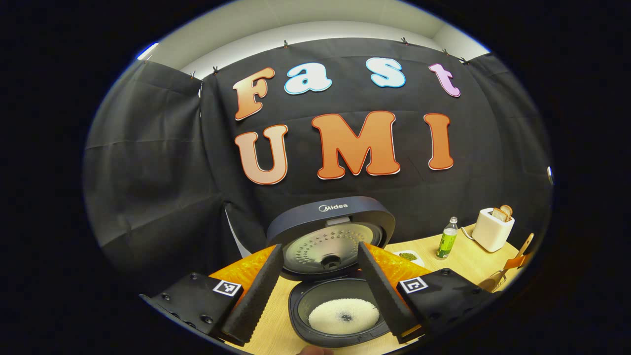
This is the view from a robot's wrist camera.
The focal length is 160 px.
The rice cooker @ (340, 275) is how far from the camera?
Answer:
Approximately 31.0 cm.
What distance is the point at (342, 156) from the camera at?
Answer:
Approximately 62.4 cm.
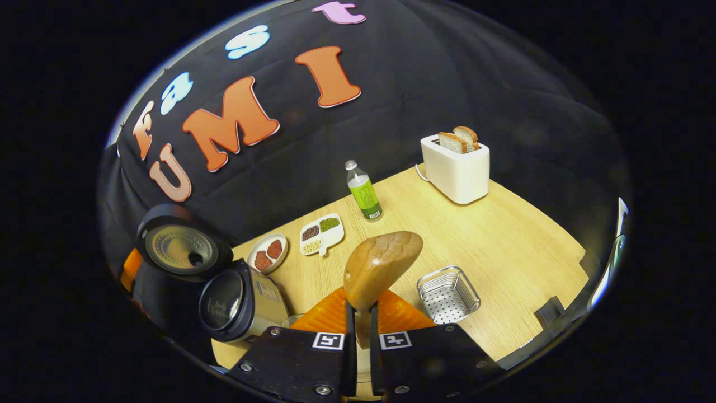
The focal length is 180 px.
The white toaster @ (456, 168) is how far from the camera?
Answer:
Approximately 37.1 cm.
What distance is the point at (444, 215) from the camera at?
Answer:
Approximately 43.9 cm.
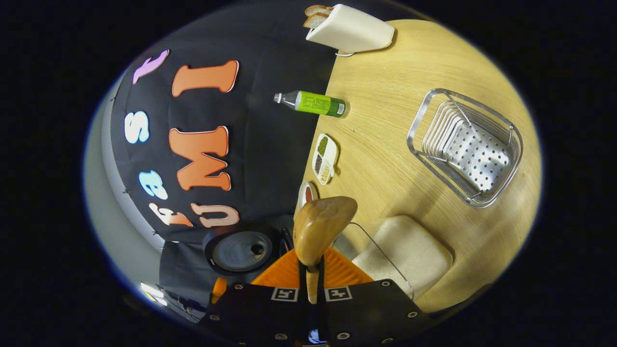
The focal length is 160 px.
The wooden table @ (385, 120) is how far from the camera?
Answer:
Approximately 27.3 cm.
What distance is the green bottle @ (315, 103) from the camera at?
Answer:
Approximately 34.6 cm.
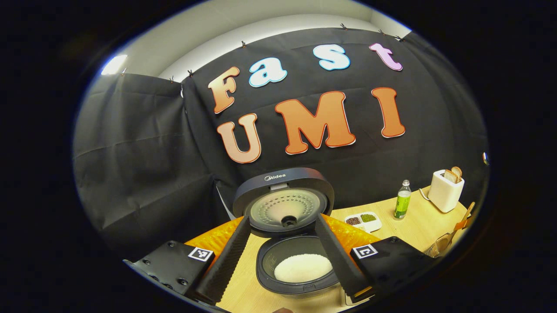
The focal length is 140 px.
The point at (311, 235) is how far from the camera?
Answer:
Approximately 33.3 cm.
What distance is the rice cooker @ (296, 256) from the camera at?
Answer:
Approximately 33.0 cm.
